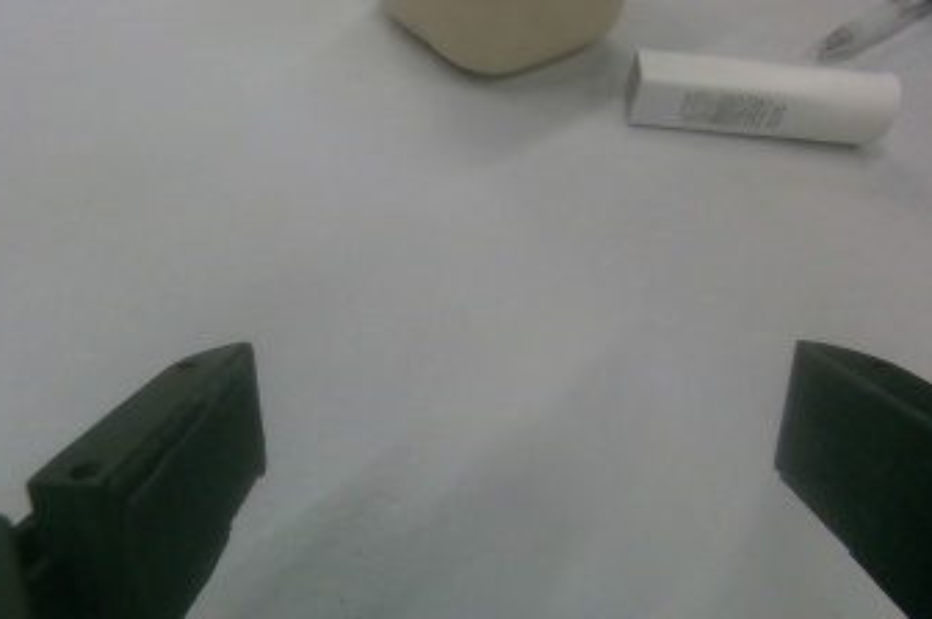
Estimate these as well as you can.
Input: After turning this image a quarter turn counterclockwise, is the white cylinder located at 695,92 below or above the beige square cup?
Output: above
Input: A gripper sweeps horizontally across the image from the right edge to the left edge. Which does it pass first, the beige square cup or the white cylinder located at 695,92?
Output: the white cylinder
